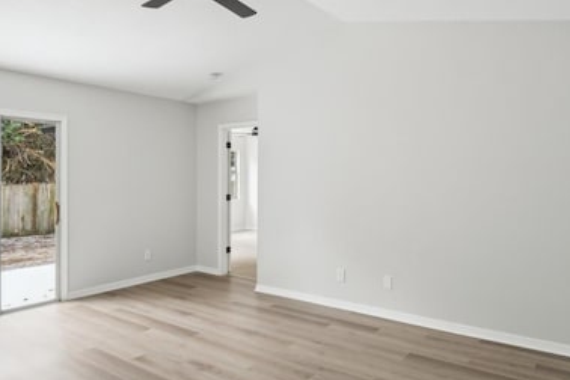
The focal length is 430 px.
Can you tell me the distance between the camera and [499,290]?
375 centimetres

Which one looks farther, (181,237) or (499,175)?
(181,237)

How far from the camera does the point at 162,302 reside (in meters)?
4.83

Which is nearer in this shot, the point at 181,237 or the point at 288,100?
the point at 288,100

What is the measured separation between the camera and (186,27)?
158 inches

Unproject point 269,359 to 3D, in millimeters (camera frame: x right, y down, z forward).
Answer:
(-126, 1310, 3335)

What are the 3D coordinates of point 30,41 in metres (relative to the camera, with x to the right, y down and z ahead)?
(-2.28, -1.33, 3.81)

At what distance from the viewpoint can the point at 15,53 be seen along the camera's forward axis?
4.01 m

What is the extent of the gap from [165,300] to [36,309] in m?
1.32

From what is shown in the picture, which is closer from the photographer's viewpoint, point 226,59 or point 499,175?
point 499,175

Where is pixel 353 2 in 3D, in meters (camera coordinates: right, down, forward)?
(0.56, -1.54, 3.55)

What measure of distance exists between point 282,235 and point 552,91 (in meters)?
3.00

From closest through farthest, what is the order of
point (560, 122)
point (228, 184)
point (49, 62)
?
point (560, 122) < point (49, 62) < point (228, 184)

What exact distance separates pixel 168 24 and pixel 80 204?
243 cm

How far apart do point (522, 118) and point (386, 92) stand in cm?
124

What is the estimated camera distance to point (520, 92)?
3.62 m

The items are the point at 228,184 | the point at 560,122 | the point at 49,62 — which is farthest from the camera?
the point at 228,184

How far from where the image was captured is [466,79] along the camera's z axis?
3.87 meters

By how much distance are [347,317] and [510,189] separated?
194 cm

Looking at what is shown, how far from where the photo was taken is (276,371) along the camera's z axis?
3.13 meters

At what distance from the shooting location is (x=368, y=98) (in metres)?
4.43

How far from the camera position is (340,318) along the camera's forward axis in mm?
4319

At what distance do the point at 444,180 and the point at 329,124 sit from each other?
4.44ft
